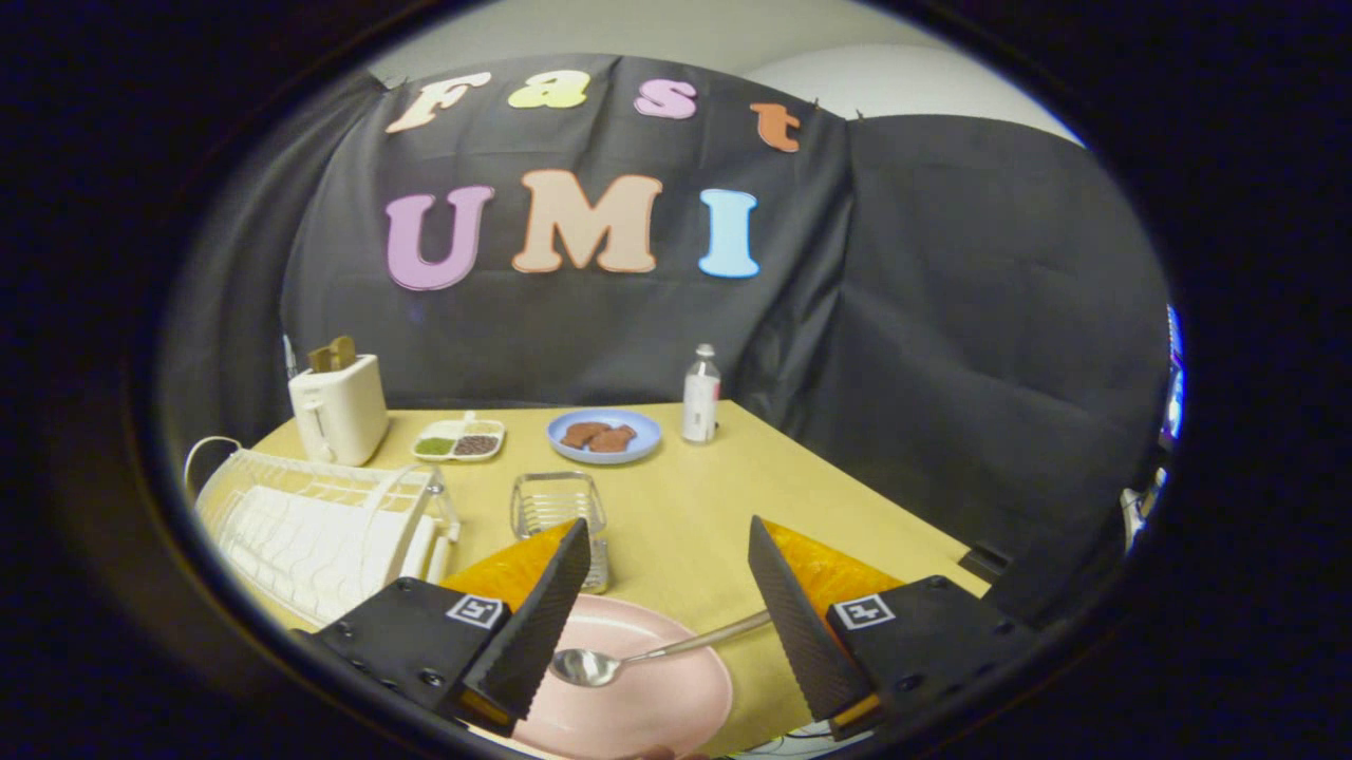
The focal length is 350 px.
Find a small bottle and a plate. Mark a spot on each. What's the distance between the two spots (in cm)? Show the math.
Small bottle: at (701, 378), depth ≈ 60.7 cm
Plate: at (617, 418), depth ≈ 68.3 cm
Gap across the image ≈ 18.7 cm
Depth gap = 68.3 - 60.7 = 7.6 cm
Distance = √(gap across the image² + depth gap²) = √(18.7² + 7.6²) = 20.2 cm
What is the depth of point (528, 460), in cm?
49.8
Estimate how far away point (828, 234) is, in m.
0.951
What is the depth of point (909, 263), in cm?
77.2
